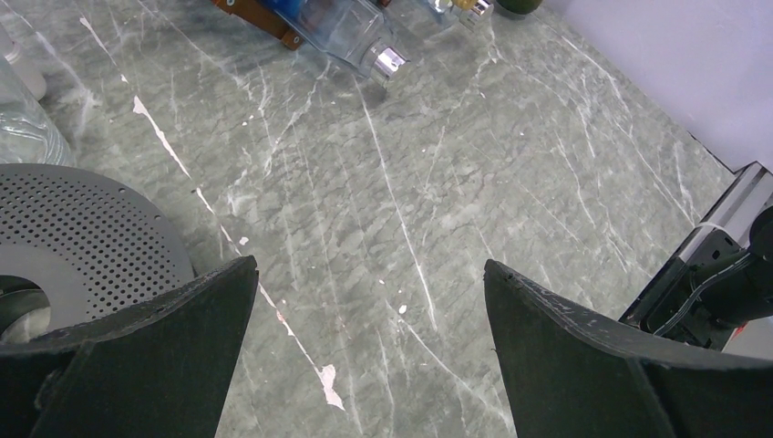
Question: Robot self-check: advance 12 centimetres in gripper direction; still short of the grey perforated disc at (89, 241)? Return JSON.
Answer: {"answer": false}

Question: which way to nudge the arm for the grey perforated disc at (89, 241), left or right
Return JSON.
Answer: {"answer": "left"}

